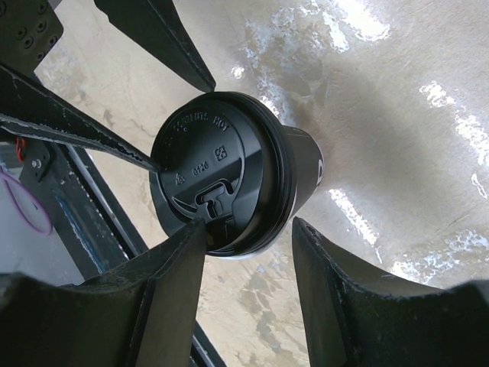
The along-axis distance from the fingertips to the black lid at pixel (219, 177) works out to 0.8 inches.
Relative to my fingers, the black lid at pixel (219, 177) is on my left.
